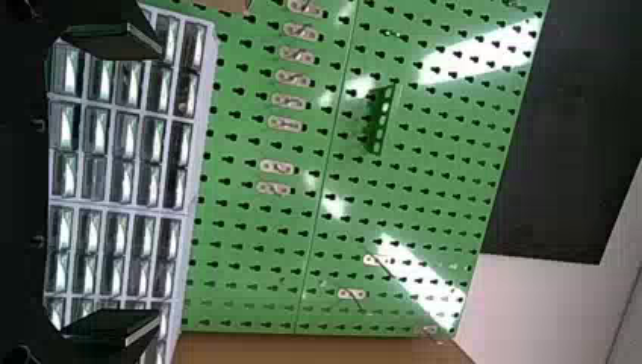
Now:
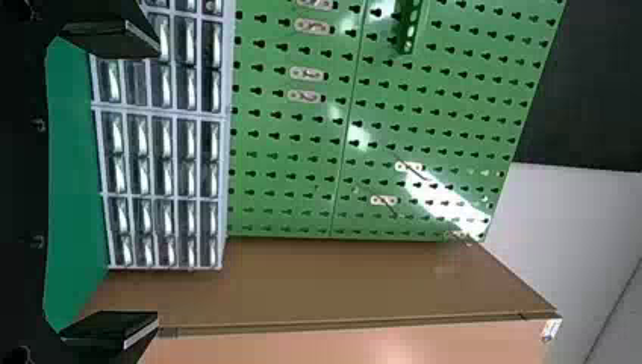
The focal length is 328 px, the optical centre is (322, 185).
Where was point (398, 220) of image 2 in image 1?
[367, 314]
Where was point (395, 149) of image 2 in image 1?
[364, 242]
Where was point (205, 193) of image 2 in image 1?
[157, 293]
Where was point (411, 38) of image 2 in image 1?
[379, 139]
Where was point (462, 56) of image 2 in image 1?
[428, 156]
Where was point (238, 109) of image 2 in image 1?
[205, 199]
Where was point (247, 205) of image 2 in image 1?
[206, 297]
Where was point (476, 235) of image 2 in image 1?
[446, 330]
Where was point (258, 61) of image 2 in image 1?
[228, 153]
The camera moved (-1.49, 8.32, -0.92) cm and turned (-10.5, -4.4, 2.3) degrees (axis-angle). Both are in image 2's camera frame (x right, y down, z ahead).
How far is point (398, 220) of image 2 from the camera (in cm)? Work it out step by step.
Same point in image 1: (367, 314)
Lens distortion: small
Corrected for the turn = (367, 314) rotated by (10.5, 4.4, -2.3) degrees = (394, 248)
Parallax in y = 248 − 220 = 28 px
Pixels from centre = 248 − 185 = 63 px
Depth = (focal length × move down − pixels from centre × move ahead) ÷ parallax = (328 × 8.32 − 63 × (-0.92)) ÷ 28 = (2728.96 − (-57.96)) ÷ 28 = 2786.92 ÷ 28 = 99.5 cm
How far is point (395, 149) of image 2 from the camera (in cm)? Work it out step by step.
Same point in image 1: (364, 242)
Lens distortion: small
Corrected for the turn = (364, 242) rotated by (10.5, 4.4, -2.3) degrees = (390, 179)
Parallax in y = 179 − 149 = 30 px
Pixels from centre = 179 − 185 = -6 px
Depth = (focal length × move down − pixels from centre × move ahead) ÷ parallax = (328 × 8.32 − (-6) × (-0.92)) ÷ 30 = (2728.96 − 5.52) ÷ 30 = 2723.44 ÷ 30 = 90.8 cm
